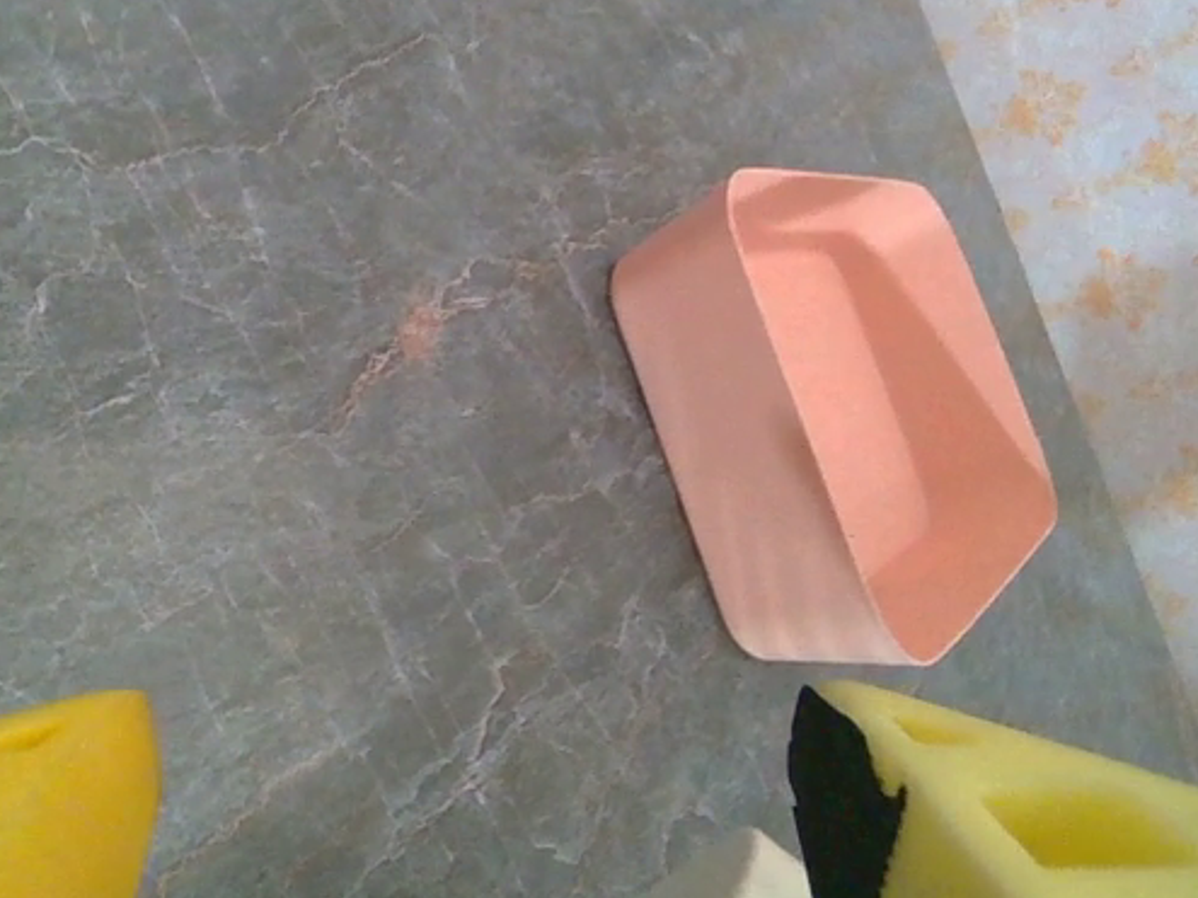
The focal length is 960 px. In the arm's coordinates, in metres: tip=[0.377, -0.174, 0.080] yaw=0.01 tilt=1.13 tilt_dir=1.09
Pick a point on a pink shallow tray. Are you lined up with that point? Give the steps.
Pink shallow tray: at (775, 528)
Going straight down, the gripper lands at: (145, 779)
Offset right in the image ≈ 0.141 m
Offset up in the image ≈ 0.063 m
Image right, in the arm's axes = (cos(yaw), sin(yaw)) = (cos(0.01), sin(0.01)) = (1.000, 0.010)
Image up, in the arm's axes = (-sin(yaw), cos(yaw)) = (-0.010, 1.000)
Move = offset right × image right + offset up × image up = 0.141 × (1.000, 0.010) + 0.063 × (-0.010, 1.000) = (0.140, 0.064) m
New position = tip + move = (0.377, -0.174) + (0.140, 0.064) = (0.517, -0.110) m
Distance to move = √(0.140² + 0.064²) = 0.154 m
Lined up (within 0.02 m)? 0.154 ≥ 0.02, so no
